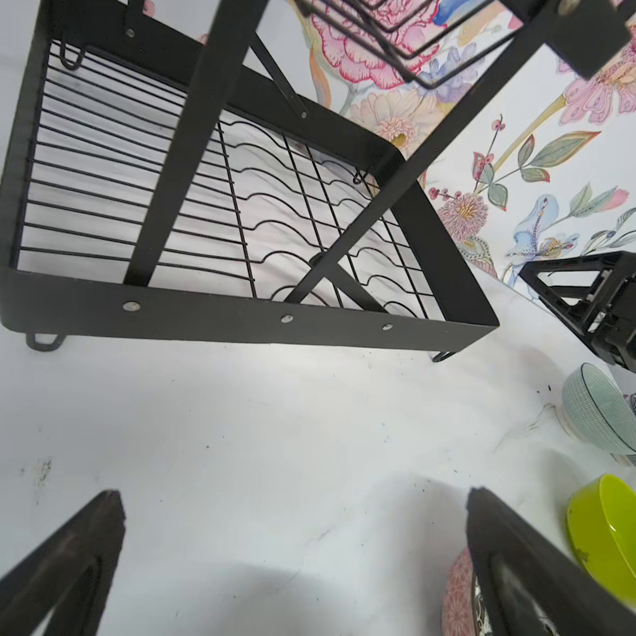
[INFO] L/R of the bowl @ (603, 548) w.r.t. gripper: Right.
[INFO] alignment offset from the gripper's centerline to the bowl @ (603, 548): 11 inches right / 10 inches down.
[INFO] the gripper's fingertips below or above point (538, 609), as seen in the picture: Above.
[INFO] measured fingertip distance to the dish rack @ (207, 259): 9 inches.
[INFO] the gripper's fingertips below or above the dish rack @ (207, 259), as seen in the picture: Below.
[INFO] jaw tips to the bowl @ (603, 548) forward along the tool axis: 5 inches.
